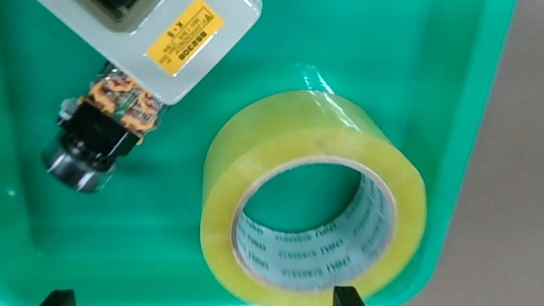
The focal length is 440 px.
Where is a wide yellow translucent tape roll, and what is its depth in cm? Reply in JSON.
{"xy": [283, 272], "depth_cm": 23.9}
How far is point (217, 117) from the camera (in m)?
0.23
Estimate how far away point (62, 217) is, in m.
0.25
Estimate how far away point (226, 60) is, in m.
0.22
